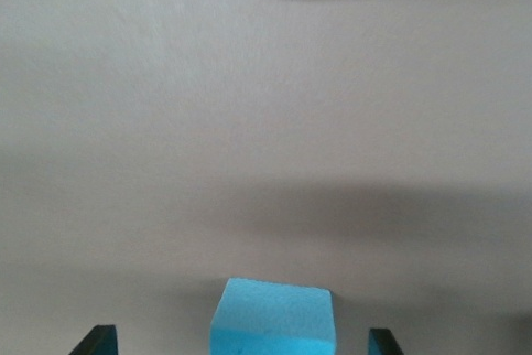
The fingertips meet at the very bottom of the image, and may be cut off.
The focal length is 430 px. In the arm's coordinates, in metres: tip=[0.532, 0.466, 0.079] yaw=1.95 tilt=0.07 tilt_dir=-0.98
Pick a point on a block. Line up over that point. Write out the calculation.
Block: pixel (273, 330)
Spot straight below the gripper: (265, 264)
Gap right in the picture ~ 0.009 m
Gap up in the picture ~ -0.016 m
Picture right, in the arm's axes = (cos(yaw), sin(yaw)) = (cos(1.95), sin(1.95)) = (-0.370, 0.929)
Picture up, in the arm's axes = (-sin(yaw), cos(yaw)) = (-0.929, -0.370)
Move = gap right * picture right + gap up * picture up = 0.009 * (-0.370, 0.929) + (-0.016) * (-0.929, -0.370) = (0.012, 0.014) m
Goal = tip + move = (0.532, 0.466) + (0.012, 0.014) = (0.544, 0.480) m
Distance to move = sqrt(0.012**2 + 0.014**2) = 0.018 m
Already lined up (within 0.02 m)? 0.018 < 0.02, so yes
